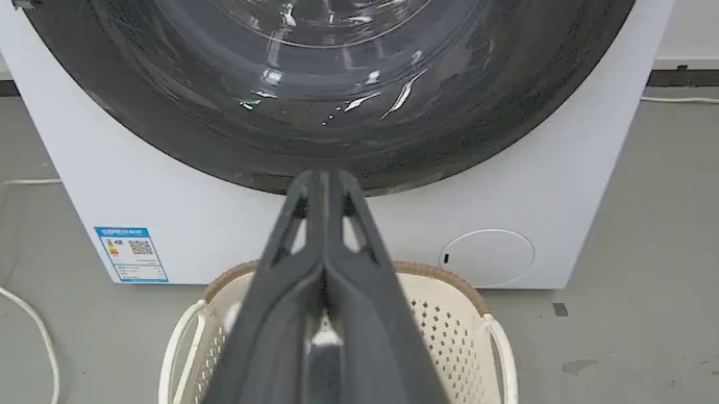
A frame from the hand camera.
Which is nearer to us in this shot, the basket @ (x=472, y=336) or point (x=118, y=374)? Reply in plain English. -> The basket @ (x=472, y=336) is closest.
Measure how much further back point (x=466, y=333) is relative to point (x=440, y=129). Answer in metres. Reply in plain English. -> Looks like 0.080 m.
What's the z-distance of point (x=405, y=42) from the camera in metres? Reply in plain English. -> Somewhere near 0.463 m.
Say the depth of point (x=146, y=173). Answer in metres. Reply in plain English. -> The camera is 0.548 m from point (x=146, y=173).
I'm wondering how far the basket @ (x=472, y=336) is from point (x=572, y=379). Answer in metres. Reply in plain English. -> Estimated: 0.186 m.
